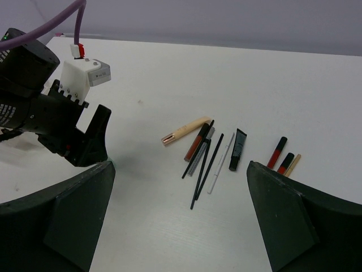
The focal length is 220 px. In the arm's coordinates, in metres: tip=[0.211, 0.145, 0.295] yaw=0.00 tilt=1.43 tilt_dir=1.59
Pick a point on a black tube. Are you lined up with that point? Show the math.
Black tube: at (237, 150)
Going straight down, the gripper lands at: (203, 237)
Gap right in the picture ≈ 0.080 m
Gap up in the picture ≈ 0.162 m
Picture right, in the arm's axes = (cos(yaw), sin(yaw)) = (cos(0.00), sin(0.00)) = (1.000, 0.000)
Picture up, in the arm's axes = (-sin(yaw), cos(yaw)) = (0.000, 1.000)
Move = gap right × picture right + gap up × picture up = 0.080 × (1.000, 0.000) + 0.162 × (0.000, 1.000) = (0.080, 0.162) m
Goal = tip + move = (0.211, 0.145) + (0.080, 0.162) = (0.291, 0.307) m
Length of the move = √(0.080² + 0.162²) = 0.181 m
Lined up (within 0.02 m)? 0.181 ≥ 0.02, so no
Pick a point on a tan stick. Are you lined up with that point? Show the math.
Tan stick: at (292, 165)
Going straight down, the gripper lands at: (203, 237)
Gap right in the picture ≈ 0.183 m
Gap up in the picture ≈ 0.128 m
Picture right, in the arm's axes = (cos(yaw), sin(yaw)) = (cos(0.00), sin(0.00)) = (1.000, 0.000)
Picture up, in the arm's axes = (-sin(yaw), cos(yaw)) = (0.000, 1.000)
Move = gap right × picture right + gap up × picture up = 0.183 × (1.000, 0.000) + 0.128 × (0.000, 1.000) = (0.183, 0.128) m
Goal = tip + move = (0.211, 0.145) + (0.183, 0.128) = (0.394, 0.273) m
Length of the move = √(0.183² + 0.128²) = 0.223 m
Lined up (within 0.02 m)? 0.223 ≥ 0.02, so no
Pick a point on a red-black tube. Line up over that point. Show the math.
Red-black tube: at (196, 143)
Going straight down, the gripper lands at: (203, 237)
Gap right in the picture ≈ -0.005 m
Gap up in the picture ≈ 0.190 m
Picture right, in the arm's axes = (cos(yaw), sin(yaw)) = (cos(0.00), sin(0.00)) = (1.000, 0.000)
Picture up, in the arm's axes = (-sin(yaw), cos(yaw)) = (0.000, 1.000)
Move = gap right × picture right + gap up × picture up = -0.005 × (1.000, 0.000) + 0.190 × (0.000, 1.000) = (-0.005, 0.190) m
Goal = tip + move = (0.211, 0.145) + (-0.005, 0.190) = (0.206, 0.335) m
Length of the move = √((-0.005)² + 0.190²) = 0.190 m
Already lined up (within 0.02 m)? 0.190 ≥ 0.02, so no
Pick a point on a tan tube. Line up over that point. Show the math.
Tan tube: at (185, 131)
Going straight down, the gripper lands at: (203, 237)
Gap right in the picture ≈ -0.030 m
Gap up in the picture ≈ 0.223 m
Picture right, in the arm's axes = (cos(yaw), sin(yaw)) = (cos(0.00), sin(0.00)) = (1.000, 0.000)
Picture up, in the arm's axes = (-sin(yaw), cos(yaw)) = (0.000, 1.000)
Move = gap right × picture right + gap up × picture up = -0.030 × (1.000, 0.000) + 0.223 × (0.000, 1.000) = (-0.030, 0.223) m
Goal = tip + move = (0.211, 0.145) + (-0.030, 0.223) = (0.181, 0.368) m
Length of the move = √((-0.030)² + 0.223²) = 0.225 m
Already lined up (within 0.02 m)? 0.225 ≥ 0.02, so no
